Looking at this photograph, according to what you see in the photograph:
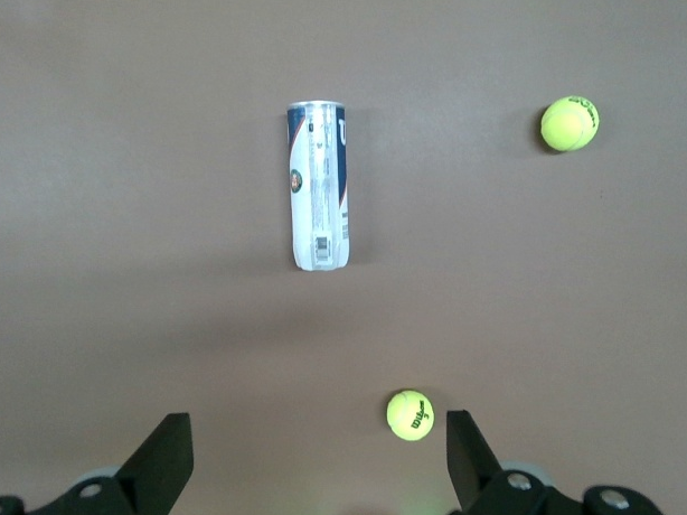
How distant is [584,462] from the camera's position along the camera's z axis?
0.67 m

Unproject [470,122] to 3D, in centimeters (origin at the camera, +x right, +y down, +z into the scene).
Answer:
(17.2, -18.2, 58.3)

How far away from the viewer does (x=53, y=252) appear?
0.63 metres

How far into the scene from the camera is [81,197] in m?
0.62

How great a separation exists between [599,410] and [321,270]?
48.2 cm

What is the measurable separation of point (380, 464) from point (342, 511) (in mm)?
107

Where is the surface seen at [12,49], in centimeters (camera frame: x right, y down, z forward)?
(-44.3, -27.8, 58.3)

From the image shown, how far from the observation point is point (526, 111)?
0.58 meters

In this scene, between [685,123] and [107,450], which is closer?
[685,123]

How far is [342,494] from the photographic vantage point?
27.33 inches

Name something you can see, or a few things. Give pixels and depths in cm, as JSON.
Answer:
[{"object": "tennis can", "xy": [318, 186], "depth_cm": 53.8}]

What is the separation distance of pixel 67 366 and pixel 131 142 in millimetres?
359

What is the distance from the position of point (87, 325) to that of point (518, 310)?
644mm

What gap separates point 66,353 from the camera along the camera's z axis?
66.3cm

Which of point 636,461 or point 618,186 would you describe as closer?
point 618,186

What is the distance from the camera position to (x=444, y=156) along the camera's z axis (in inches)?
23.32

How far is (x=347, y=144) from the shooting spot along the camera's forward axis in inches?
23.44
